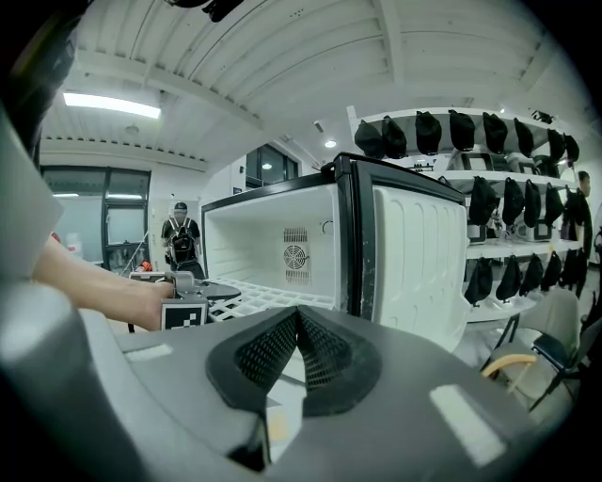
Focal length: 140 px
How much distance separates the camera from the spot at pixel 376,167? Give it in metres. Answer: 0.178 metres
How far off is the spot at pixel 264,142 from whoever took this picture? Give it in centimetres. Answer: 241.2 centimetres
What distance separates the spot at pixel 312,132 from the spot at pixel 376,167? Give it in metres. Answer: 5.612 metres
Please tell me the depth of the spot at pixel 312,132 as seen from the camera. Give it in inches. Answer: 173.3 inches
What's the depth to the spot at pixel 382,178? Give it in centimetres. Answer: 18.0 centimetres
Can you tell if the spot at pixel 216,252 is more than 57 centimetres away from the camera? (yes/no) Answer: no
